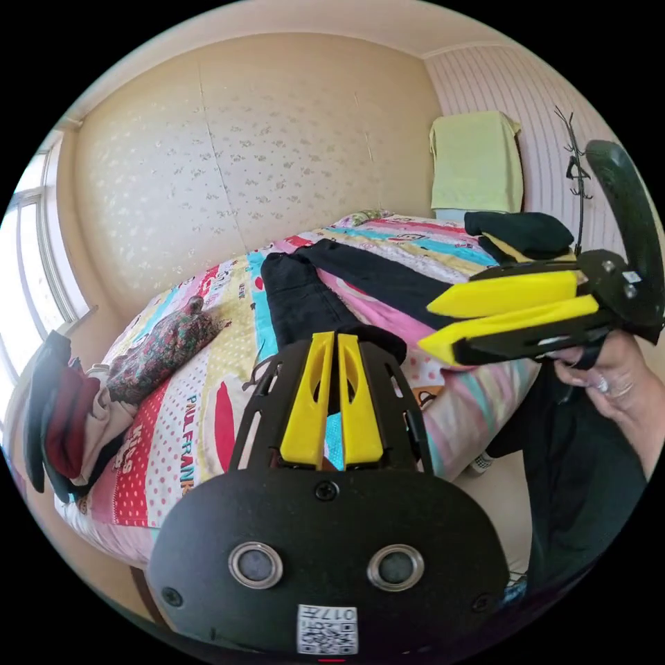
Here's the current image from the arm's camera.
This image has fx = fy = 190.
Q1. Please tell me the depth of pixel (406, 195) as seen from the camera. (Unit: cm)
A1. 182.2 cm.

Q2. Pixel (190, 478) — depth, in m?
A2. 0.206 m.

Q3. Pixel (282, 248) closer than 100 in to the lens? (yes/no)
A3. Yes.

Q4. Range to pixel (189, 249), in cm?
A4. 135.2 cm.

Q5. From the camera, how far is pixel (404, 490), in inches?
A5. 1.8 in.

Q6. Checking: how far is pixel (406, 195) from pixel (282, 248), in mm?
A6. 1619 mm.

